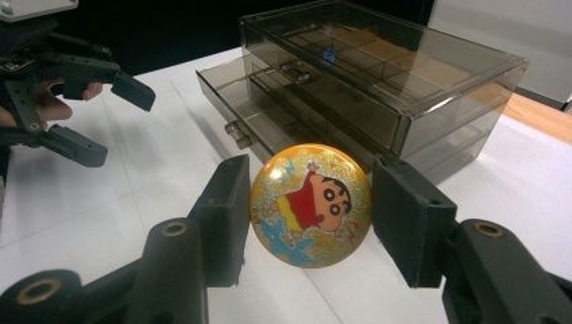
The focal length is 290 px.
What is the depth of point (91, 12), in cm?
72.0
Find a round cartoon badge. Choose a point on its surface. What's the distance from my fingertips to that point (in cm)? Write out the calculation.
Where the fingertips would meet: pixel (308, 184), depth ≈ 11.2 cm
Round cartoon badge: pixel (310, 193), depth ≈ 8.7 cm
Ahead = object depth - fingertip depth = 8.7 - 11.2 = -2.5 cm
Right of the fingertips ≈ -0.1 cm
Down from the fingertips ≈ 0.1 cm
Distance = √(ahead² + right² + down²) = √((-2.5)² + (-0.1)² + 0.1²) = 2.5 cm
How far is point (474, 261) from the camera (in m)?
0.06
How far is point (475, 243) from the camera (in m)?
0.06
